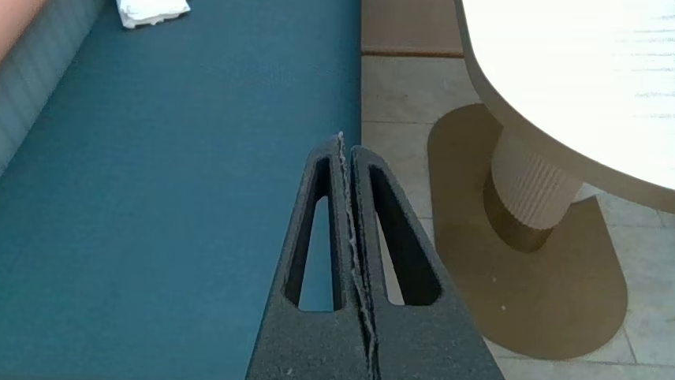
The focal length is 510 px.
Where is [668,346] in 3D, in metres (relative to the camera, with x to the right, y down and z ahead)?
(0.681, 0.323, 1.118)

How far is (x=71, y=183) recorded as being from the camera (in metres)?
0.688

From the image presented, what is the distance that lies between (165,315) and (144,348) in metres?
0.041

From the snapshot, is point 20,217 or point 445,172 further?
point 445,172

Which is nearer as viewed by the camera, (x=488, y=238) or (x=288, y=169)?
(x=288, y=169)

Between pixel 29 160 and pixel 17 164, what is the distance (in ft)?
0.056

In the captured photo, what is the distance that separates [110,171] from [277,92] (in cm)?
28.5

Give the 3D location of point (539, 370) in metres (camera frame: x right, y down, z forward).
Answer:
(0.404, 0.363, 1.074)

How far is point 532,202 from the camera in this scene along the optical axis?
108.8 centimetres

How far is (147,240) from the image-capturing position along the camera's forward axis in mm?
631

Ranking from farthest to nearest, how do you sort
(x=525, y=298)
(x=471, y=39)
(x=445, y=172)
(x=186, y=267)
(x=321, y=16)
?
1. (x=445, y=172)
2. (x=525, y=298)
3. (x=321, y=16)
4. (x=186, y=267)
5. (x=471, y=39)

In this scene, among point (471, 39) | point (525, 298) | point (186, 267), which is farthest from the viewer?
point (525, 298)

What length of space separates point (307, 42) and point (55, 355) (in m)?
0.635

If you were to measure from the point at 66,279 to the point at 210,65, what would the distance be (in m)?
0.437

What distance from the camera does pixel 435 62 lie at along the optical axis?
169.0cm

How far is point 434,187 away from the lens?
135.1cm

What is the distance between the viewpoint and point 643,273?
4.021 ft

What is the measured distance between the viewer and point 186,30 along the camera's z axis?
93.2 cm

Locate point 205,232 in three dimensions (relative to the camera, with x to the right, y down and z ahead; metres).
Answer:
(-0.169, 0.055, 0.644)

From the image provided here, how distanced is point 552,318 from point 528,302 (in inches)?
2.19

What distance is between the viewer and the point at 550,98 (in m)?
0.376

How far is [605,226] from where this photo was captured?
1.291 meters

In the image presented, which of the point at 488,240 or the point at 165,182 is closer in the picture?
the point at 165,182
